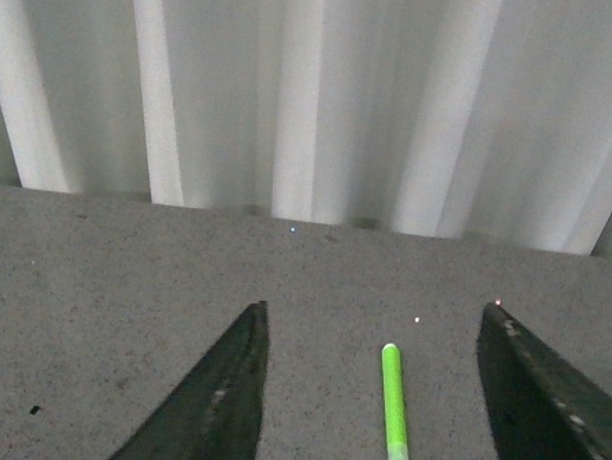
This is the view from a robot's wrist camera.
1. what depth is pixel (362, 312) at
53.9 cm
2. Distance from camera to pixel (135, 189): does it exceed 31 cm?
Yes
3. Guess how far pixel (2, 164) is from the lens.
67.4 cm
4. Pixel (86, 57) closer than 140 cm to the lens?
Yes
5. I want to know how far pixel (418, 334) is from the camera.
52.2 cm
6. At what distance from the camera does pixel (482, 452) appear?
42.7 cm
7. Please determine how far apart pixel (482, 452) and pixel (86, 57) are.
53.7 cm
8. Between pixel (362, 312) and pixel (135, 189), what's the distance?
33.4 cm
